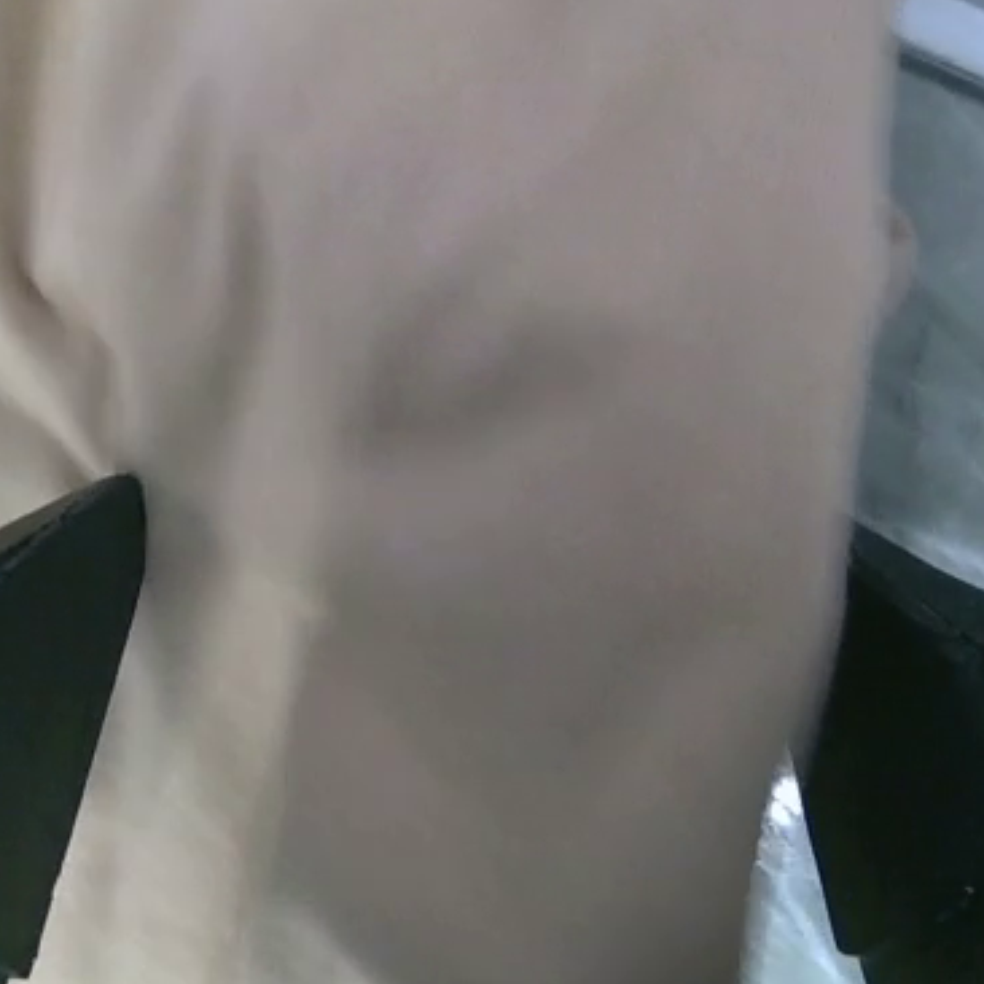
The fingertips would draw level with the tan cloth at [348, 141] after a forward move of 2.5 cm.
To center on the tan cloth at [348, 141], the arm must translate left.
